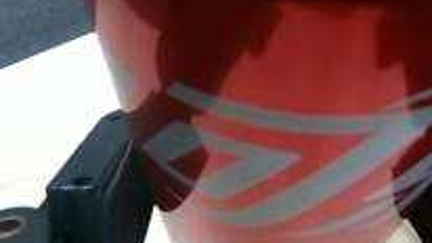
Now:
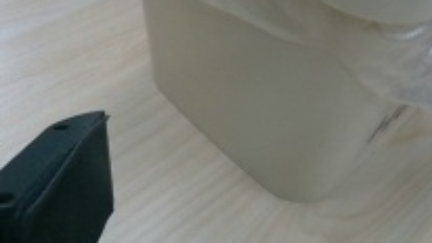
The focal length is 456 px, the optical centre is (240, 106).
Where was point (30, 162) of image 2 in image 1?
on the gripper
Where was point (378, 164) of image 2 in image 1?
out of view
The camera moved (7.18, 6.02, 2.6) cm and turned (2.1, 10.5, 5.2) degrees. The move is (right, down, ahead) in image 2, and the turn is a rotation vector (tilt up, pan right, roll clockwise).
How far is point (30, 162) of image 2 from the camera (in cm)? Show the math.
In image 1: it moves with the camera, so can't triangulate
Depth by eye ≈ 7.5 cm
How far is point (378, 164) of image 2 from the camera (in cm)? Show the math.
In image 1: out of view, so can't triangulate
Depth by eye ≈ 26.6 cm
